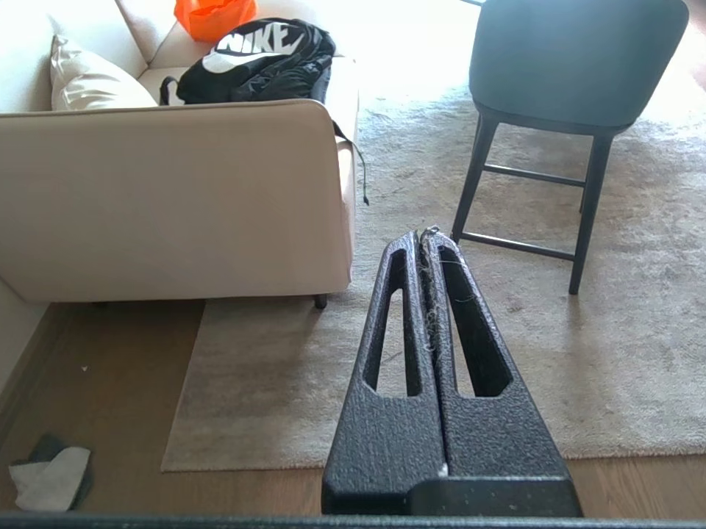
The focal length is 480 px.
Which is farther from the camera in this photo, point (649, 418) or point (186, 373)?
point (186, 373)

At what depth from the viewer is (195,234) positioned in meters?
1.044

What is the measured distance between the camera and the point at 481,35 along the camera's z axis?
925mm

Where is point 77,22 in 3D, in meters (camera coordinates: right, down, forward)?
(-0.678, -0.597, 1.206)

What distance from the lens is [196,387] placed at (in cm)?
120.5

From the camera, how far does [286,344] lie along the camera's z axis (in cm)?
126.5

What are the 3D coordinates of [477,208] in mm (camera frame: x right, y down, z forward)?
(416, -187, 1560)

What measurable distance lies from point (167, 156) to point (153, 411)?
2.106 feet

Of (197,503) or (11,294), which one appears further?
(11,294)

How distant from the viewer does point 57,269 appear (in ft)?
3.748

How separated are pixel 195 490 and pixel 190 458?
0.072 m

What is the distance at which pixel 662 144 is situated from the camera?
1714 millimetres

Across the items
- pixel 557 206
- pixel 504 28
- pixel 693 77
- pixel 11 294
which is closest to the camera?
pixel 504 28

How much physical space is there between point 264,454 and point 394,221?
0.807 meters

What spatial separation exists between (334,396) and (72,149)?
75.5cm

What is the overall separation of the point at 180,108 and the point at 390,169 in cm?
98.8

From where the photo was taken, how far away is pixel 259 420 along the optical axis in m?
1.132

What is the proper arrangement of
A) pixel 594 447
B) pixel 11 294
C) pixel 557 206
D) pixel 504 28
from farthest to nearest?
pixel 557 206, pixel 11 294, pixel 594 447, pixel 504 28

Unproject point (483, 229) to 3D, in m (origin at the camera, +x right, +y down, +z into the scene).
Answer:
(0.418, -0.111, 1.495)

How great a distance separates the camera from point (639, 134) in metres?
1.760

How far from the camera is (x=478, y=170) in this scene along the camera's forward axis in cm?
117.4

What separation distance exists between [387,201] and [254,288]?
0.619 m

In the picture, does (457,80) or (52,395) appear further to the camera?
(457,80)
